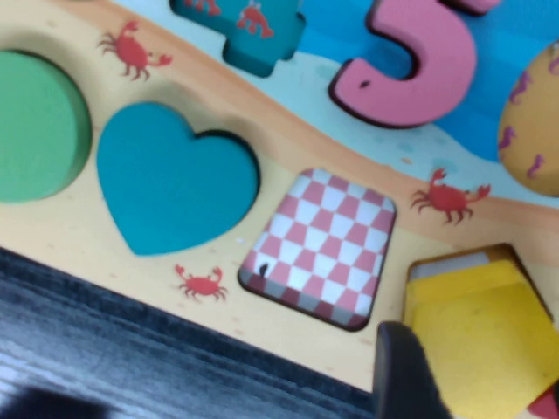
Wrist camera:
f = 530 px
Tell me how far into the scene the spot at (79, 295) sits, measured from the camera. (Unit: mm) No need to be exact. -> 118 millimetres
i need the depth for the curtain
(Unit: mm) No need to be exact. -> I can't answer that: there isn't a curtain in the photo.
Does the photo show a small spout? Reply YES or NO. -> NO
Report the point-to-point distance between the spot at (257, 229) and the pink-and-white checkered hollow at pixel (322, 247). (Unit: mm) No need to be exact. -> 14 millimetres
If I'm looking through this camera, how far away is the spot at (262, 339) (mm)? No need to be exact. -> 105 millimetres
